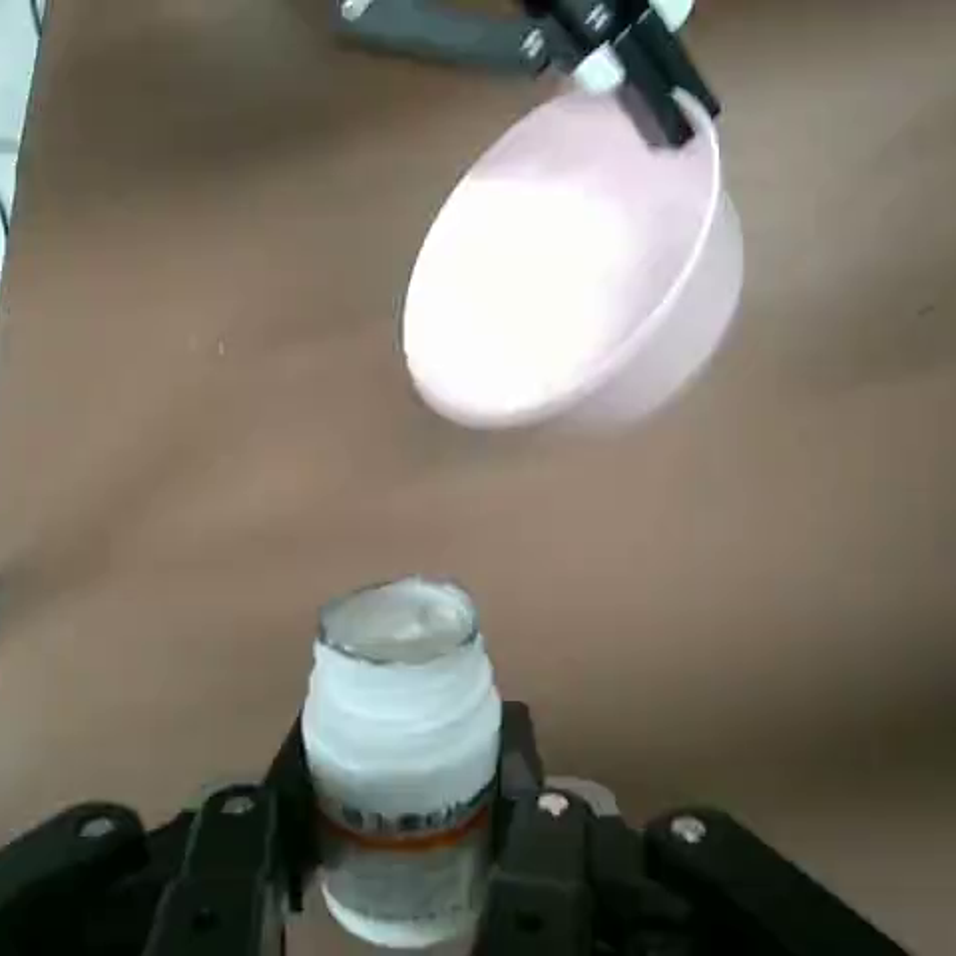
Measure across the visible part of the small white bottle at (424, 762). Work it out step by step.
True span ≈ 3.0 cm
Endpoints: (309, 762), (496, 762)
Span in the image = 496 - 309 = 187 px
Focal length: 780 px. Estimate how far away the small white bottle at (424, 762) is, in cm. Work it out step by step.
Depth = focal length * true span / span in the image = 780 * 3.0 / 187 = 12.5 cm
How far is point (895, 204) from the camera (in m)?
0.497
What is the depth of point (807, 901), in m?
0.088
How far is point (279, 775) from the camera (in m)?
0.120
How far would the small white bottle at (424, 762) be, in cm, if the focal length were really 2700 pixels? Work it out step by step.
Depth = focal length * true span / span in the image = 2700 * 3.0 / 187 = 43.3 cm
